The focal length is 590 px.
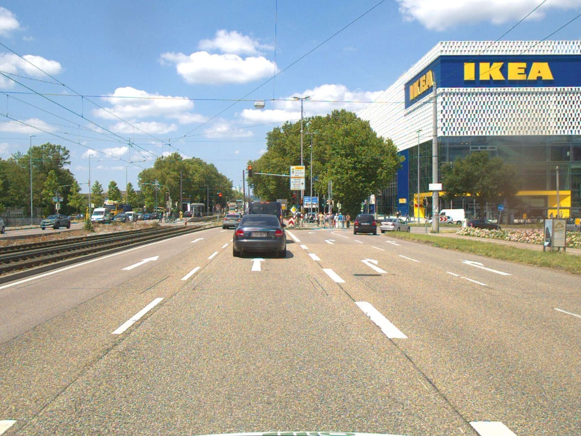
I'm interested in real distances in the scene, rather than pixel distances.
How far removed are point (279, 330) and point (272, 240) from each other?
11895 millimetres

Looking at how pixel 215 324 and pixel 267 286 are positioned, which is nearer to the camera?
pixel 215 324

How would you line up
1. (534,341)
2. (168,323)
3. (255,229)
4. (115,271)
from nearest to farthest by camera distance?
(534,341)
(168,323)
(115,271)
(255,229)

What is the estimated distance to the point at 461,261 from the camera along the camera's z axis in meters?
19.5

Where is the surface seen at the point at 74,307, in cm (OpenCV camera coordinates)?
(-345, 137, 932)

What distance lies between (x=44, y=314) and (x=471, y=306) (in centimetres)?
684

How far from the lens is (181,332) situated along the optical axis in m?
7.40

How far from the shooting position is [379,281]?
13300 mm

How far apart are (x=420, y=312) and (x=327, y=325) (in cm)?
197

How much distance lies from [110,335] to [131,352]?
921 millimetres

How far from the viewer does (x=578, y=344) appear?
23.2 feet

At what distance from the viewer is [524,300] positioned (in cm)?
1074

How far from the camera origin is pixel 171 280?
1302 centimetres

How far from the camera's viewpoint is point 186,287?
1180 cm

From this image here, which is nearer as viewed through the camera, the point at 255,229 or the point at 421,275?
the point at 421,275

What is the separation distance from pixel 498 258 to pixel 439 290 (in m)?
9.70

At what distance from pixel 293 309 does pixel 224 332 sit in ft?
7.17

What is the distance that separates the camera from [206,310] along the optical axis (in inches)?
354

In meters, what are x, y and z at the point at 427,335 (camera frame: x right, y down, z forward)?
(1.74, 1.43, 7.53)

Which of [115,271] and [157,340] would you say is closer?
[157,340]

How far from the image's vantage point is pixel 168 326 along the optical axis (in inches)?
302

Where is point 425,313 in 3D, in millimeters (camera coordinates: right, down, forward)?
(2080, 1408, 9126)

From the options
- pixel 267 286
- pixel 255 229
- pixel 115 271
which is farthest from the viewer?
pixel 255 229
